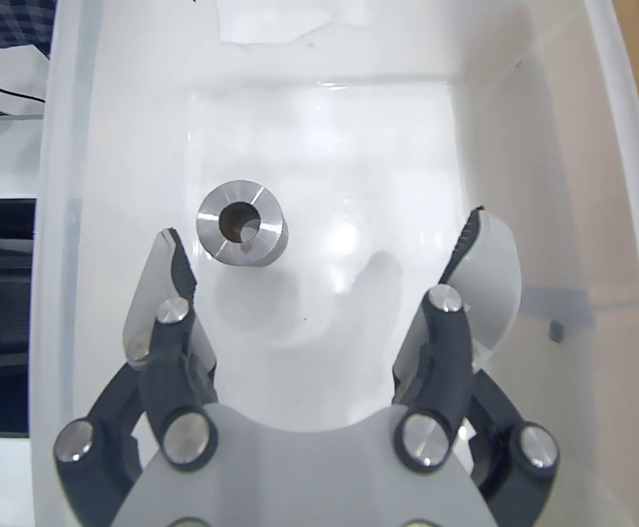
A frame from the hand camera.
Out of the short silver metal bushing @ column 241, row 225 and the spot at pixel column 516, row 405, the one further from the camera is the spot at pixel column 516, row 405.
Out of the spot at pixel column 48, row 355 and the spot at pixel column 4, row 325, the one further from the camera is the spot at pixel column 4, row 325.
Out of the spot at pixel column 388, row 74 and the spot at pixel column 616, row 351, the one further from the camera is the spot at pixel column 388, row 74.
